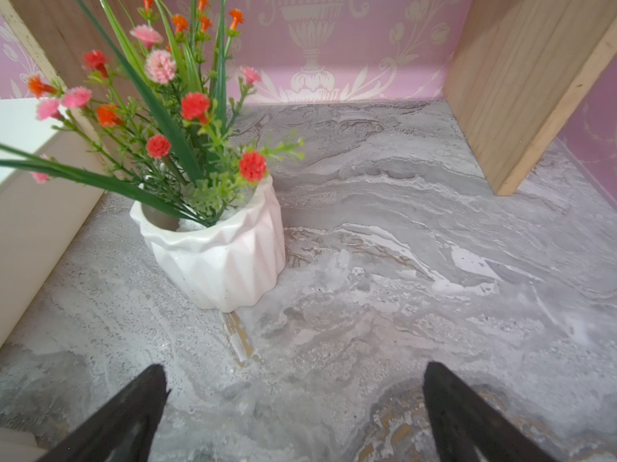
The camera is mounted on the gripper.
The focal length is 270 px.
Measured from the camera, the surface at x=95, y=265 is 22.0 centimeters away.
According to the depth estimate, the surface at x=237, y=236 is 14.9 centimeters from the camera.
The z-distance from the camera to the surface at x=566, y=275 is 21.2 centimeters.
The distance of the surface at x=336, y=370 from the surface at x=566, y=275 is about 18.6 centimeters.
